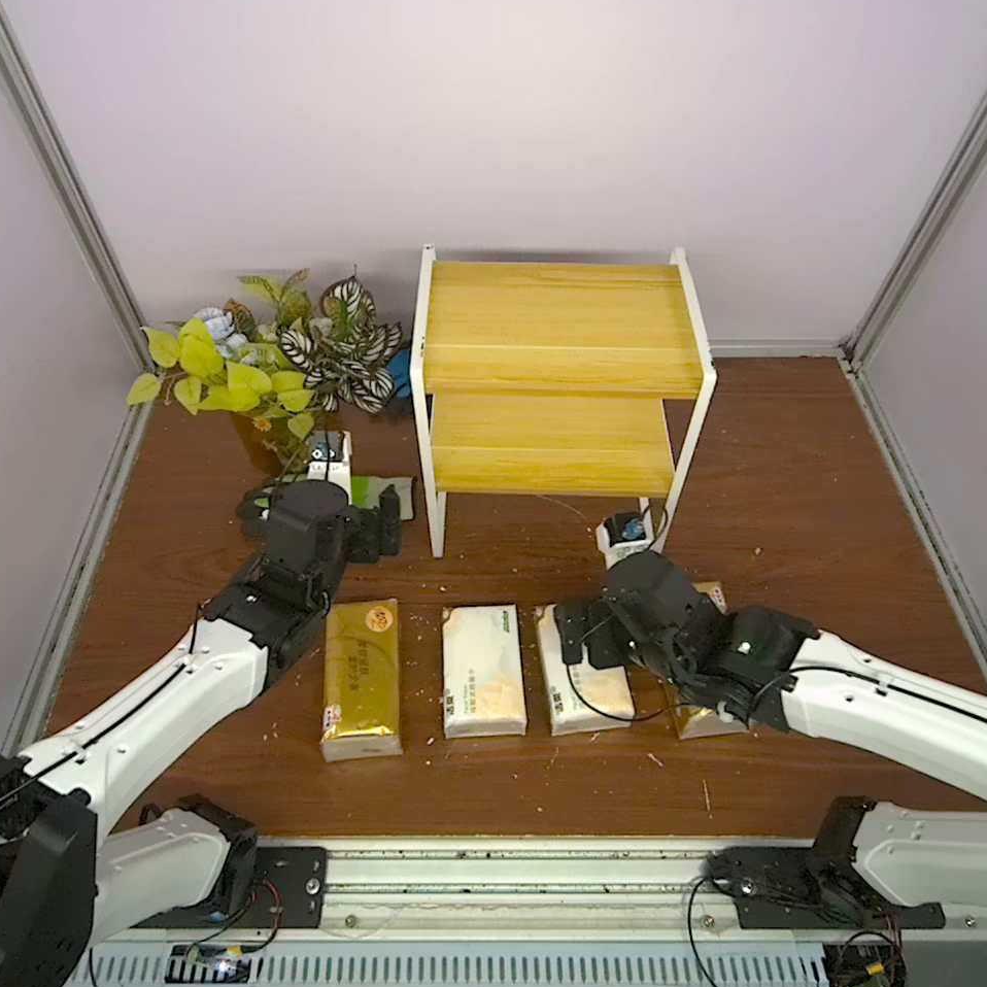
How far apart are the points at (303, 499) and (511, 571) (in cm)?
40.8
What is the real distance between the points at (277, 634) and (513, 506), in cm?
50.0
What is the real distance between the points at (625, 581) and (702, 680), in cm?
9.4
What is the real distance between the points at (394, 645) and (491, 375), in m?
0.336
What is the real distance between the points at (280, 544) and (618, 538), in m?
0.322
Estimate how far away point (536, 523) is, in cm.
103.8
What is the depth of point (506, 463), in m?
0.894
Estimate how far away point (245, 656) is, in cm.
56.9
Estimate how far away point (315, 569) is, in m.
0.654
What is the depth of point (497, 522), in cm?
103.7
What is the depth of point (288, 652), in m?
0.612
